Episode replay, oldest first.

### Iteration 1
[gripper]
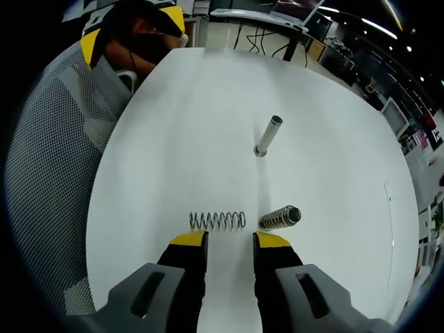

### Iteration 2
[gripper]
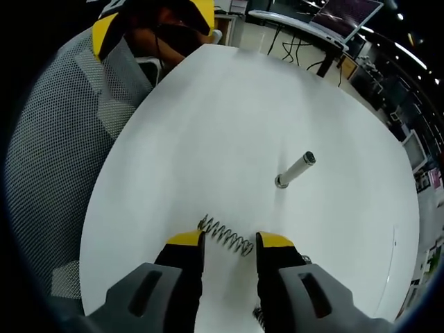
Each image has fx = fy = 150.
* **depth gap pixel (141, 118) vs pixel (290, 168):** 4.3cm
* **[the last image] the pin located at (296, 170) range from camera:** 12.1cm
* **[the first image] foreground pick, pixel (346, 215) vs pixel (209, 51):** Pixel (346, 215)
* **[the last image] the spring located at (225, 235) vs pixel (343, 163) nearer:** The spring located at (225, 235)
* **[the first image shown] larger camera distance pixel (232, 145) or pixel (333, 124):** Pixel (333, 124)
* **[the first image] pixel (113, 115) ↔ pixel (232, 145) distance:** 21.2cm
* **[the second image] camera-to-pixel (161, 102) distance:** 19.1cm
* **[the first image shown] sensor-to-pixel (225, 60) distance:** 30.4cm
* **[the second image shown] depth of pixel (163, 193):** 13.6cm
